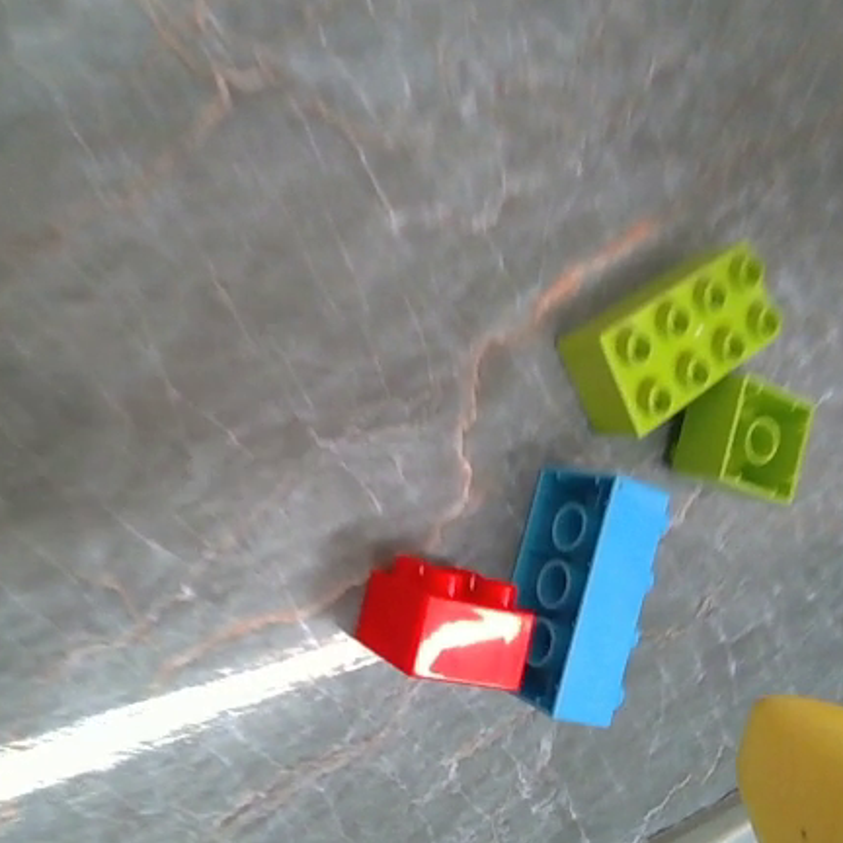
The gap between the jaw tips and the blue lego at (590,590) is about 116 millimetres.
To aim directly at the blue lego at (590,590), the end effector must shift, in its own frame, down.
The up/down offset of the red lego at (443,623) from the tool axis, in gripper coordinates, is 42 millimetres down.
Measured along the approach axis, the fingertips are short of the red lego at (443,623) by 73 millimetres.
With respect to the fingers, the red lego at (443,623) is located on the right.
